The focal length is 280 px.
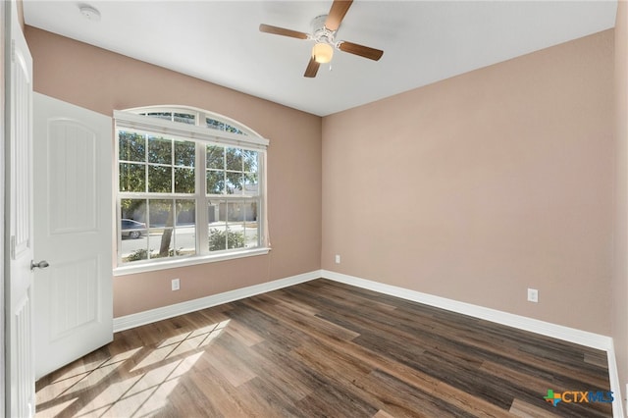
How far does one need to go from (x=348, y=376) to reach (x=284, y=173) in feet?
9.68

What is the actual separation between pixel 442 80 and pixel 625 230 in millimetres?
2527

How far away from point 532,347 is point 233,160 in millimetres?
3829

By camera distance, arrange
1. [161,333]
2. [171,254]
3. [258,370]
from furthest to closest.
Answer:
[171,254], [161,333], [258,370]

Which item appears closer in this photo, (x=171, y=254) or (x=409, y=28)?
(x=409, y=28)

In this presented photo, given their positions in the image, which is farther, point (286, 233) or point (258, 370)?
point (286, 233)

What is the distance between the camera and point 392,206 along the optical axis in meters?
3.99

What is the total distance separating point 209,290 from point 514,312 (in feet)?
11.3

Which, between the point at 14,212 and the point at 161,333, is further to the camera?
the point at 161,333

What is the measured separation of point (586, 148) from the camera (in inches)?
99.8

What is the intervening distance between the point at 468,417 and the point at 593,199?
219 centimetres

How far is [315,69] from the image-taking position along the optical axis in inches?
99.7

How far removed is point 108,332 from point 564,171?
4.45m

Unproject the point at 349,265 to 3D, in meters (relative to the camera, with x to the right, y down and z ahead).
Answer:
(0.57, 0.90, 4.50)

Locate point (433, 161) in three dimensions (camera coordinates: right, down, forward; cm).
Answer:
(149, -60, 354)

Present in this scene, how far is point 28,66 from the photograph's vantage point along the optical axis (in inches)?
63.7

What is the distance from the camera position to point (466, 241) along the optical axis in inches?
129

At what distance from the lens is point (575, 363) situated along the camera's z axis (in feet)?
7.46

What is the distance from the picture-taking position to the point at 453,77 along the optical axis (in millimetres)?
3328

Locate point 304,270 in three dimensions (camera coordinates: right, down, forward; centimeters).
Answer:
(-15, 101, 467)

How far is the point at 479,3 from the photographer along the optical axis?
212 centimetres

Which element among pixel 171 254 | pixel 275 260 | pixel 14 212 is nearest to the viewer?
pixel 14 212

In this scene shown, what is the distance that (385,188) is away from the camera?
406 centimetres
